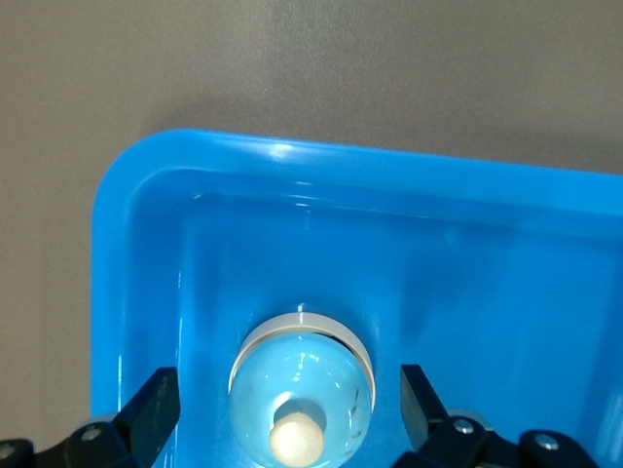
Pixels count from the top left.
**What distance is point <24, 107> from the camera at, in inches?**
6.3 inches

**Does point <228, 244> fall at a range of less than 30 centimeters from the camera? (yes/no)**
yes

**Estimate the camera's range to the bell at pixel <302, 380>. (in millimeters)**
141 millimeters

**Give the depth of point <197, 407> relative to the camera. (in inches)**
7.1 inches

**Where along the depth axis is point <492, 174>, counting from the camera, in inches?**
5.1 inches

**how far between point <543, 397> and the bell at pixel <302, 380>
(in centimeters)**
11.9 centimeters

